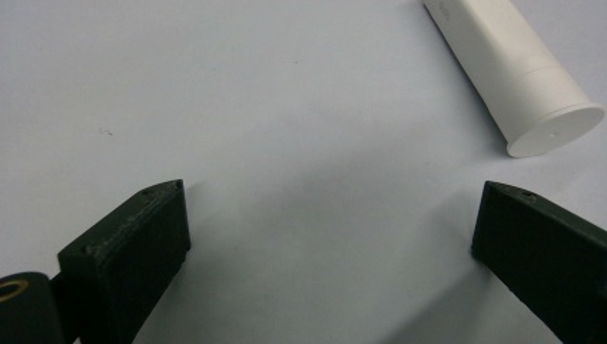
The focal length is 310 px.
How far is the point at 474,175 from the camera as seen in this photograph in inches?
4.40

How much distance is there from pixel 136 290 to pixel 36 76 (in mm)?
131

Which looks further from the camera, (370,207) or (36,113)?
(36,113)

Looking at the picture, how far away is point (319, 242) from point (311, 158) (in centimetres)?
3.2

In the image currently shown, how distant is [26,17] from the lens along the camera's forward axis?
156 millimetres

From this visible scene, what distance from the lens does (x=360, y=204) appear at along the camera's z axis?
10.8 centimetres

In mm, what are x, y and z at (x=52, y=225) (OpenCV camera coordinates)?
(-87, 19, 107)

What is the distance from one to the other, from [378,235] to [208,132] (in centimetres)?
7.5

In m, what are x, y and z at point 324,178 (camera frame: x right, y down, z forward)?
(0.007, 0.002, 0.113)

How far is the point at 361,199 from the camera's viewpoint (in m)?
0.109

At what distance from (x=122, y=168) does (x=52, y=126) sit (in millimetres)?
39

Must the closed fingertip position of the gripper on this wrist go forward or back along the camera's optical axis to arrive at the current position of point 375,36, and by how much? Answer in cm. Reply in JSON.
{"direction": "forward", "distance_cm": 3.0}

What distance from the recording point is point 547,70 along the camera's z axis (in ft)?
0.331

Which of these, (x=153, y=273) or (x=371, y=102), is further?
(x=371, y=102)

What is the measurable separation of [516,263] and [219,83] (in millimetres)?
121

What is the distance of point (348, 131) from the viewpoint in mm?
121

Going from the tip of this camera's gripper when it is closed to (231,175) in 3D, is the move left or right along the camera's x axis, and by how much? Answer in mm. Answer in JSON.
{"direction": "left", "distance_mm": 36}

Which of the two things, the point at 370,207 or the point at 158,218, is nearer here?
the point at 158,218

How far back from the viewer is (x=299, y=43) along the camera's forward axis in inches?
5.63

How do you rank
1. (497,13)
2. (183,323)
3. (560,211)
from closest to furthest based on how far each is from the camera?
(560,211) → (183,323) → (497,13)

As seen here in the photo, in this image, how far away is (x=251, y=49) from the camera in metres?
0.142

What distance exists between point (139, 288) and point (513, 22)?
0.146 metres

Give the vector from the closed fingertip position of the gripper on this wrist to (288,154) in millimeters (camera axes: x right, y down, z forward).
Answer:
(-15, -14, 4)

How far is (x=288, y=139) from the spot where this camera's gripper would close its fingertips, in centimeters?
2.6

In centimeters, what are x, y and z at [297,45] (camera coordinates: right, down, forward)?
(-0.3, -5.8, 14.3)

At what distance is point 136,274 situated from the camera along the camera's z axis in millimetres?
64

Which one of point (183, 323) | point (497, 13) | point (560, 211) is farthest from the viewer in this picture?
point (497, 13)
